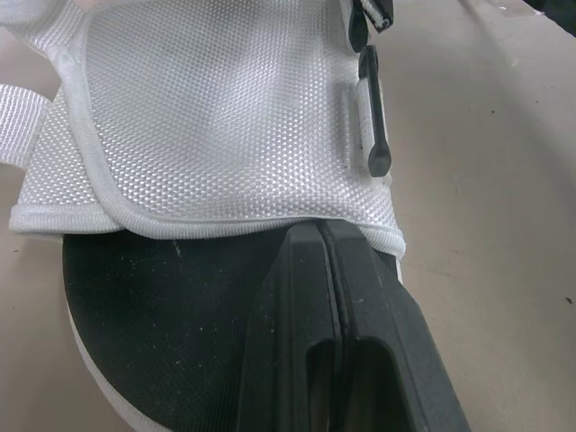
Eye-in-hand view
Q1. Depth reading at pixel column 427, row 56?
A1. approx. 20.2 cm

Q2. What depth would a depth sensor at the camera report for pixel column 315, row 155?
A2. approx. 10.2 cm

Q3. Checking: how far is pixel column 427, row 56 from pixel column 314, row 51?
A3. approx. 11.1 cm

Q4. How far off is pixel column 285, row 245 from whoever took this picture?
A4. approx. 7.4 cm

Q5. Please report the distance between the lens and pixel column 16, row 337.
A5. approx. 10.5 cm

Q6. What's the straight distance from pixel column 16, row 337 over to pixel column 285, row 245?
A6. approx. 9.2 cm

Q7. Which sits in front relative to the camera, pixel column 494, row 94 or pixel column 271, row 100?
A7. pixel column 271, row 100

